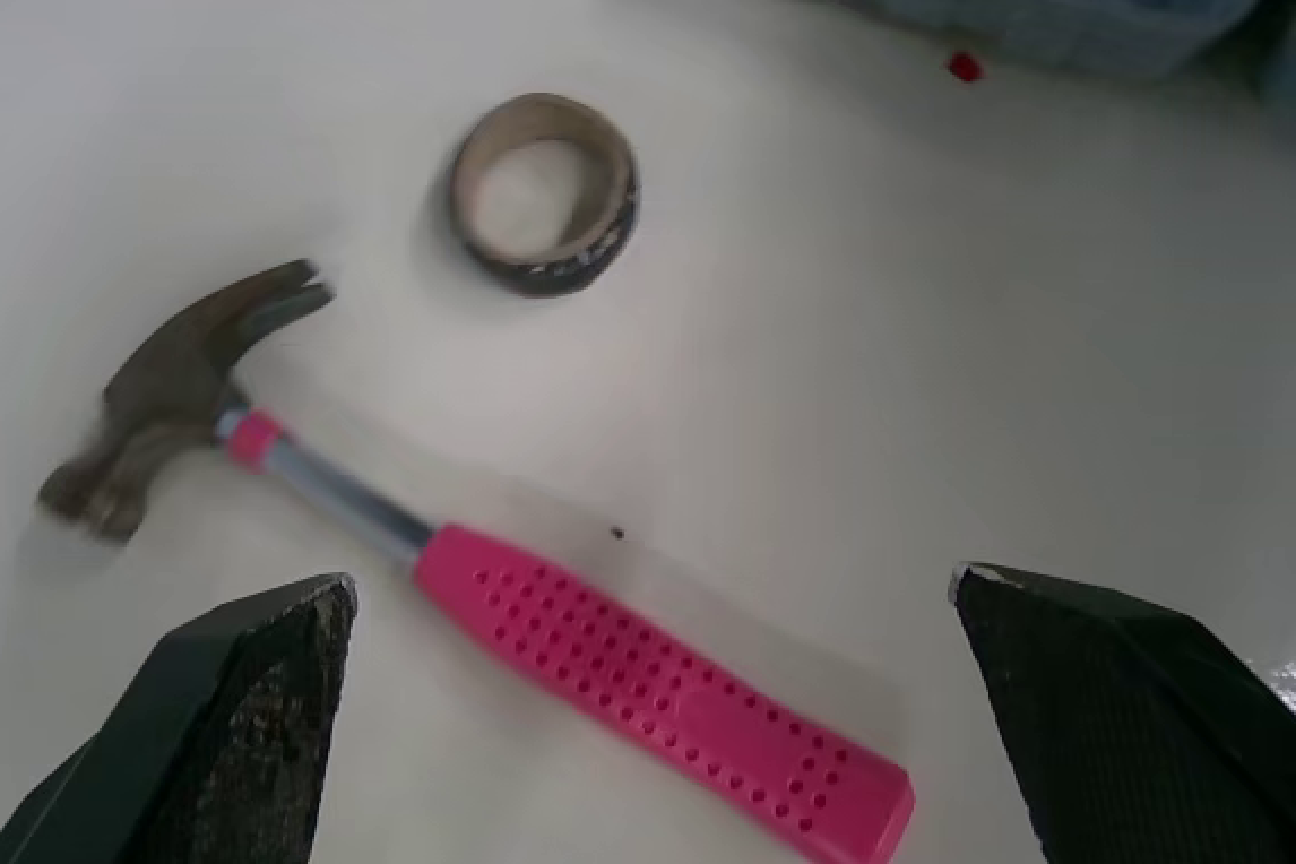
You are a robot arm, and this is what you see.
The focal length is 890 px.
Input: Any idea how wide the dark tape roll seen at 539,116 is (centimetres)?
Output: It's about 4.1 centimetres across.
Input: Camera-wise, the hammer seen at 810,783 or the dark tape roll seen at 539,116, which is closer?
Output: The hammer is in front.
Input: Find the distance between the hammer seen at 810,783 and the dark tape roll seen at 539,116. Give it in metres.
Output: They're about 0.149 metres apart.
